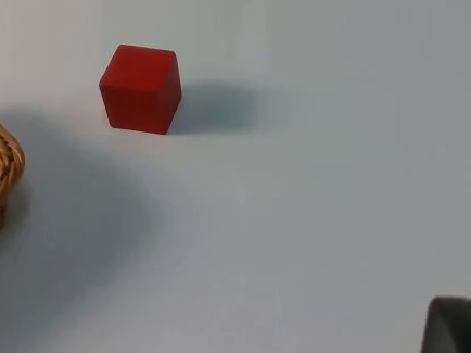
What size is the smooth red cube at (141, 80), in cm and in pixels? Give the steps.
True size ≈ 6.5 cm
Endpoints: (135, 129), (146, 48)
Size in pixels = √((146 - 135)² + (129 - 48)²) = 82 px
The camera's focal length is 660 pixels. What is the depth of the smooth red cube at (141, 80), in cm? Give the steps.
Depth = focal length × true size / size in pixels = 660 × 6.5 / 82 = 52.3 cm
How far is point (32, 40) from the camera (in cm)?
62.7
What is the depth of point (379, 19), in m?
0.615
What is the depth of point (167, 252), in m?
0.462
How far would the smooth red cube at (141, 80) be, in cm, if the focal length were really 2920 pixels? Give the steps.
Depth = focal length × true size / size in pixels = 2920 × 6.5 / 82 = 231.5 cm
